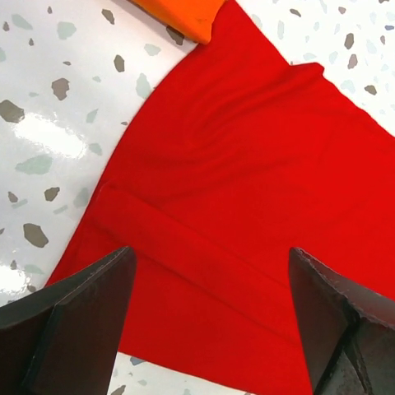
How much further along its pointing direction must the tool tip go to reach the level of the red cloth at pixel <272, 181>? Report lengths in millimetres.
146 mm from the fingertips.
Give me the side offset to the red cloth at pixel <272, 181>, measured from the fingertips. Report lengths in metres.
0.053 m to the right.
